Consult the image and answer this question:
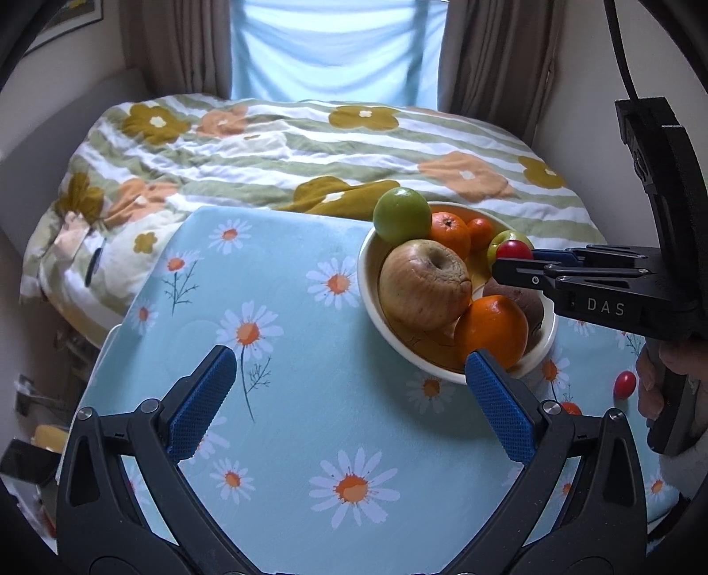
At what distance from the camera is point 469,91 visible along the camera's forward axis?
1.062 m

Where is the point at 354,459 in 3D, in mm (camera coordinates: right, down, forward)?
(1, 138, 164)

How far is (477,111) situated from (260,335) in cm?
145.2

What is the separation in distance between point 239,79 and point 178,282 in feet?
4.834

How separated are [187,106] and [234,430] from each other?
54.36 inches

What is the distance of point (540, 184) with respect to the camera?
727 mm

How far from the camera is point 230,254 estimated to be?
27.8 centimetres

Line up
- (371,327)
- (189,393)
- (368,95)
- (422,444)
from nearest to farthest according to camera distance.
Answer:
(189,393)
(422,444)
(371,327)
(368,95)

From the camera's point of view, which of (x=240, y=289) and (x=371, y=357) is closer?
(x=371, y=357)

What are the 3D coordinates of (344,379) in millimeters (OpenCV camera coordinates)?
(-7, 86, 204)

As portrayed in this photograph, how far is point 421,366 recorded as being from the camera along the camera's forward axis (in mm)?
175

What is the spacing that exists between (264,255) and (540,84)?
1.468 meters

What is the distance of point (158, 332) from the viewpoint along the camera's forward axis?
21.4 cm

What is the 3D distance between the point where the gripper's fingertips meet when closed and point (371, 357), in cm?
9.5

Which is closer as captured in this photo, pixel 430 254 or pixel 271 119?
pixel 430 254

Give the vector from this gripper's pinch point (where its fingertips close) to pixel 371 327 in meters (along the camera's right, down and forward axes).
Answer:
(0.017, 0.015, 0.103)

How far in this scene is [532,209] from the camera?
2.081 feet

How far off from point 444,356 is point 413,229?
10.9cm

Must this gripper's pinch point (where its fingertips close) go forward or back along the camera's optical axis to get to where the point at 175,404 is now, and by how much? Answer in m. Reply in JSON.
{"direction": "back", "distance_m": 0.067}

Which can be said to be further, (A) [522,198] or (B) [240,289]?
(A) [522,198]

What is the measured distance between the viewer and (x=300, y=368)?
207 millimetres

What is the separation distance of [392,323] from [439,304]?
5.6 cm

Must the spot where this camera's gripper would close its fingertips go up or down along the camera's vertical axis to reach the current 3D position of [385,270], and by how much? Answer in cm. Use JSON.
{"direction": "up", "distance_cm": 3.5}

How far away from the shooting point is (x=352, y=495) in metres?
0.145

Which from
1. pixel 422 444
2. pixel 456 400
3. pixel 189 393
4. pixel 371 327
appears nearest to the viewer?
pixel 189 393

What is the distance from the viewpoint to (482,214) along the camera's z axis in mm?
282

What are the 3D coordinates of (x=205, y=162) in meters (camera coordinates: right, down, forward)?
(-0.482, -0.353, 0.755)
